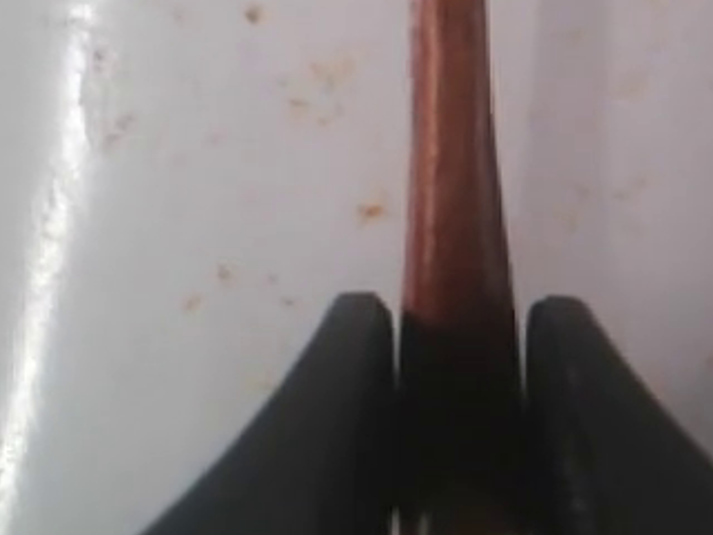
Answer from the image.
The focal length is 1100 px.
1. The spoon at (451, 52) is how far from the camera? Write numbers in words.
ten centimetres
2. checking depth order, the spot at (428, 10) or the spot at (235, 235) nearer the camera?
the spot at (428, 10)
3. When you look at this picture and think about how far things are from the camera, which would you say is nearer, the spot at (90, 134) or the spot at (424, 244)?
the spot at (424, 244)
4. What distance separates the spot at (491, 295) from the camera? Write numbers in words.
eleven centimetres
5. How far from the spoon at (451, 52) is the spot at (388, 279)? Write numbers in words.
five centimetres
6. Where along the depth axis is the spot at (399, 88), counting from the camera? Write numbers in words.
fourteen centimetres
7. Report the depth value at the spot at (388, 279). Write numbers in words.
fifteen centimetres
8. Not the pixel distance, the real one: how far is the spot at (491, 295) from the spot at (428, 10)? Write numbers in words.
three centimetres
